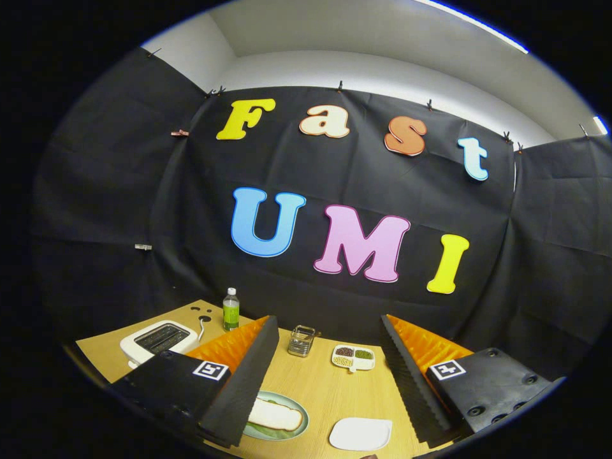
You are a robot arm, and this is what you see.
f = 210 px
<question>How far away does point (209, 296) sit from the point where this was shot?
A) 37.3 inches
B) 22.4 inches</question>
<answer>A</answer>
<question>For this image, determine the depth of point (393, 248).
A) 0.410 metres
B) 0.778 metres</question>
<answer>B</answer>
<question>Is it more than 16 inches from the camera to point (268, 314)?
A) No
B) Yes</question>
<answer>B</answer>
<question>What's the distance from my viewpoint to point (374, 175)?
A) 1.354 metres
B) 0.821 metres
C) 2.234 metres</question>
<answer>B</answer>
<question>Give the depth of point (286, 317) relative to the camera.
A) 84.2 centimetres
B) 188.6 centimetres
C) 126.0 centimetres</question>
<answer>A</answer>
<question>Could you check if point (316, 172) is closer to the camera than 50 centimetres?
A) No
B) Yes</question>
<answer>A</answer>
